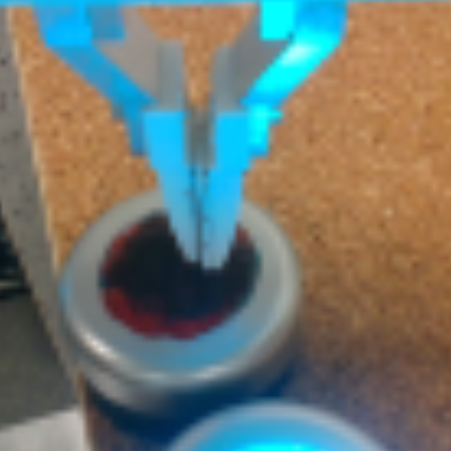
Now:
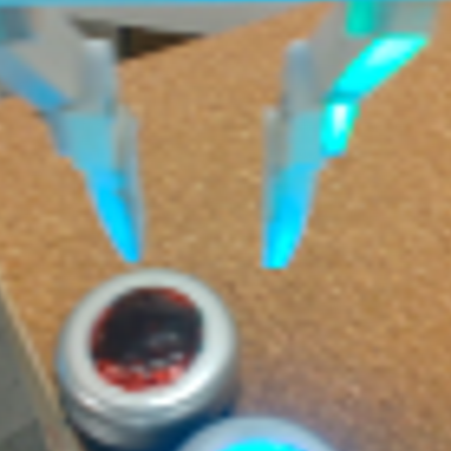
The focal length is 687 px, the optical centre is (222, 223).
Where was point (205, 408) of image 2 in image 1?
[241, 379]
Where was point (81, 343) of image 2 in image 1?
[96, 263]
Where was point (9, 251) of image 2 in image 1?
[62, 146]
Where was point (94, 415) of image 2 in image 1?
[91, 359]
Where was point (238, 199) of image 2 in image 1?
[351, 126]
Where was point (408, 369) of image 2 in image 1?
out of view
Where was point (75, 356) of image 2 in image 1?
[83, 278]
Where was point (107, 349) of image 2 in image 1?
[126, 278]
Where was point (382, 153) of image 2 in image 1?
out of view
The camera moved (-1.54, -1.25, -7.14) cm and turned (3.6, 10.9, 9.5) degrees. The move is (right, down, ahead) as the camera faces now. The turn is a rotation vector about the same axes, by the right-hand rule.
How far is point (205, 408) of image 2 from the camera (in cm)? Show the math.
In image 1: (241, 379)
Lens distortion: small
Corrected for the turn = (241, 379) rotated by (-3.6, -10.9, -9.5) degrees = (139, 432)
Disparity in x = 139 - 205 = -66 px
Pixels from centre = 139 - 222 = -83 px
Depth = (focal length * move right - pixels from centre * move ahead) / disparity = (687 * (-1.54) - (-83) * (-7.14)) / (-66) = (-1057.98 - 592.62) / (-66) = -1650.6 / (-66) = 25.0 cm
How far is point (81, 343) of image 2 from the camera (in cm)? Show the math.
In image 1: (96, 263)
Lens distortion: small
Corrected for the turn = (96, 263) rotated by (-3.6, -10.9, -9.5) degrees = (-34, 343)
Disparity in x = -34 - 81 = -115 px
Pixels from centre = -34 - 222 = -256 px
Depth = (focal length * move right - pixels from centre * move ahead) / disparity = (687 * (-1.54) - (-256) * (-7.14)) / (-115) = (-1057.98 - 1827.84) / (-115) = -2885.82 / (-115) = 25.1 cm
